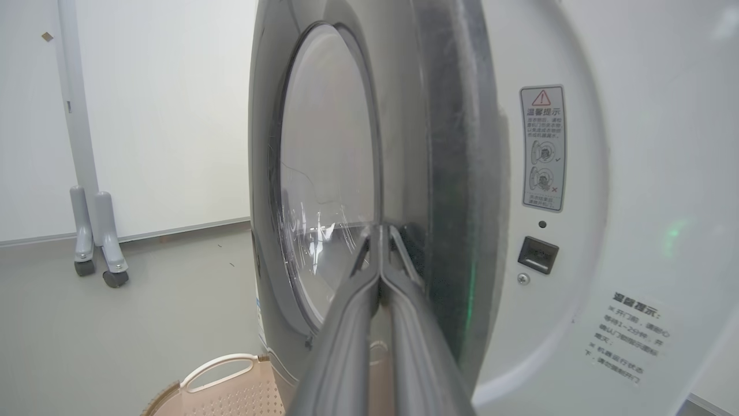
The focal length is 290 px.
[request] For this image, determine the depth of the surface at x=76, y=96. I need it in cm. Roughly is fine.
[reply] The depth is 76 cm.
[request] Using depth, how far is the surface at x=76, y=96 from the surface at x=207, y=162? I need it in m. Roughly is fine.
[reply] roughly 0.38 m
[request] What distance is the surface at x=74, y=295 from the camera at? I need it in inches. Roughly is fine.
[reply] Close to 29 in.
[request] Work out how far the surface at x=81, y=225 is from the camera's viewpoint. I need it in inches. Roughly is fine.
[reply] The surface at x=81, y=225 sits about 32 in away.
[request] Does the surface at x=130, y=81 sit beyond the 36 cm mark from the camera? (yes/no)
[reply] Yes.
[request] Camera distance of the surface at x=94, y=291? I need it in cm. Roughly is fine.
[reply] I'd estimate 75 cm.
